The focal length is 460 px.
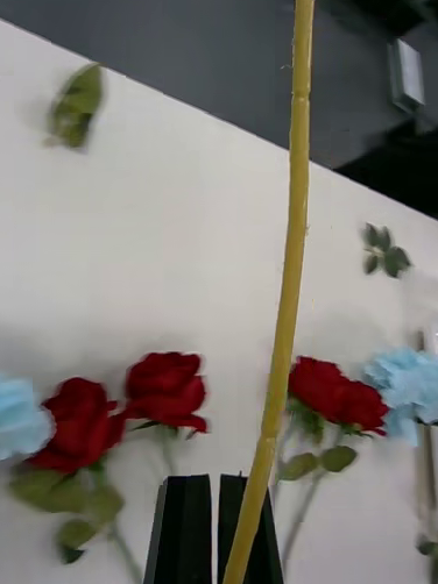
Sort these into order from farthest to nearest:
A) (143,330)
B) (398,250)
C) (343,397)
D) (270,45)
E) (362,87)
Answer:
(362,87)
(270,45)
(398,250)
(343,397)
(143,330)

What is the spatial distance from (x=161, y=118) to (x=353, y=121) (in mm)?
1936

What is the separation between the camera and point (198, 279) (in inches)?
21.96

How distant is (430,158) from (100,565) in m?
1.510

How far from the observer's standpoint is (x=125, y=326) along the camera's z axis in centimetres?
48.9

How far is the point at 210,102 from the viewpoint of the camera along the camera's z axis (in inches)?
65.44

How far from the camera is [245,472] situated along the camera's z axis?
0.559m

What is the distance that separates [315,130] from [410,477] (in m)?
1.639

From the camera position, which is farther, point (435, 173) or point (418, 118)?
point (418, 118)

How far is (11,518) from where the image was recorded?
39.8 cm

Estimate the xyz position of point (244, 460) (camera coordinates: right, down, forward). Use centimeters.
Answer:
(3.0, 20.1, 56.0)

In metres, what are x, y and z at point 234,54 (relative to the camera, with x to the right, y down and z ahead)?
(0.064, -0.963, 1.779)

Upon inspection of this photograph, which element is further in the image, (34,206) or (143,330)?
(143,330)

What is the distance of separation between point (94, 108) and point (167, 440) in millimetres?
373

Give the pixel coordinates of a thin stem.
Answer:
[289, 275]

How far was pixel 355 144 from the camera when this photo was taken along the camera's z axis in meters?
2.212

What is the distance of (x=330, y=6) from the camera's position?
2.273m

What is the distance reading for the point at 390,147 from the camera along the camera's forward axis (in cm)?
166.4
